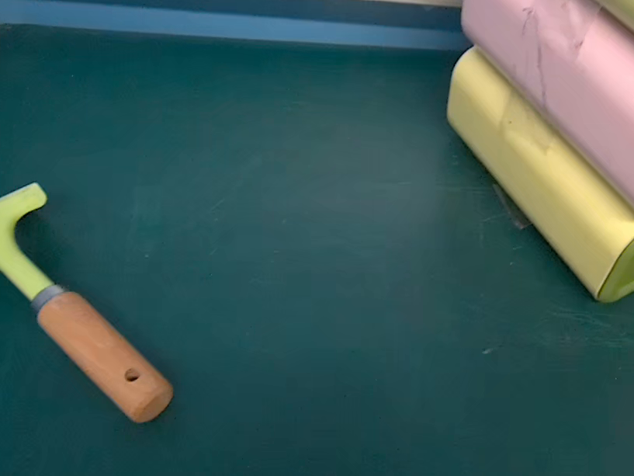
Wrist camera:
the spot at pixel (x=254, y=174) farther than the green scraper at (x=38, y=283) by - 3.1in
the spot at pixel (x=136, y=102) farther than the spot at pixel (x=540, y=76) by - 6.1in
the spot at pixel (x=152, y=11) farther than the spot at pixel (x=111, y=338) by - 8.5in
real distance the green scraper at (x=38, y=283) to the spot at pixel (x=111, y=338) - 2.1in
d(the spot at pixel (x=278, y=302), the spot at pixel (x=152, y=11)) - 12.3in
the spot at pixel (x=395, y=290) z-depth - 13.0in
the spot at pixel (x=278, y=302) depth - 13.1in
